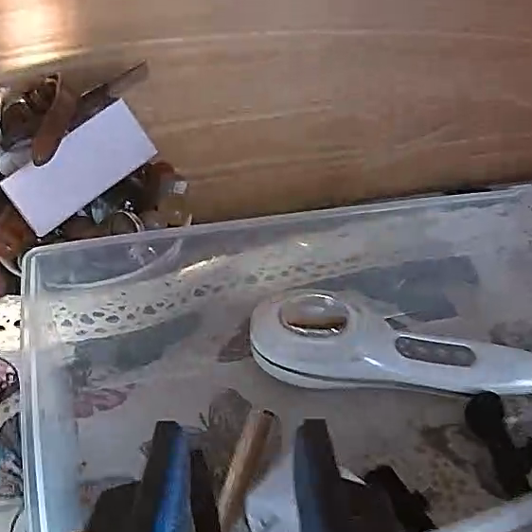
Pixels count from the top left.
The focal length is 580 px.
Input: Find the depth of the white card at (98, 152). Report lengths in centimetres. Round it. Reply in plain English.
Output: Looking through the camera, the white card at (98, 152) is about 26cm away.
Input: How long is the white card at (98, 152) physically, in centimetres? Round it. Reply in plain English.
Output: A ruler laid along the white card at (98, 152) would read about 7cm.
